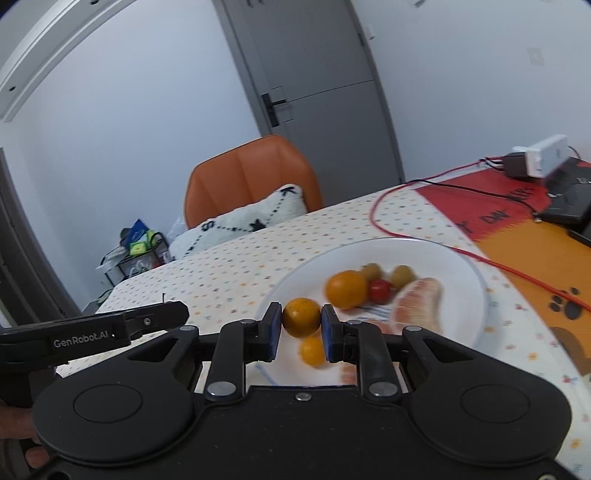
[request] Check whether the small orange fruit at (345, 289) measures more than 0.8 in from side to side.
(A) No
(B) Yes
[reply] (B) Yes
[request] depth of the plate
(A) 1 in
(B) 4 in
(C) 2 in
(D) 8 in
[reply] (D) 8 in
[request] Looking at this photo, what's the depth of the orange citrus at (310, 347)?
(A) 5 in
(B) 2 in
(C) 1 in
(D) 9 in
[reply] (D) 9 in
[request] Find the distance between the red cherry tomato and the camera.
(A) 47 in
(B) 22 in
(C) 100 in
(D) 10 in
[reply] (D) 10 in
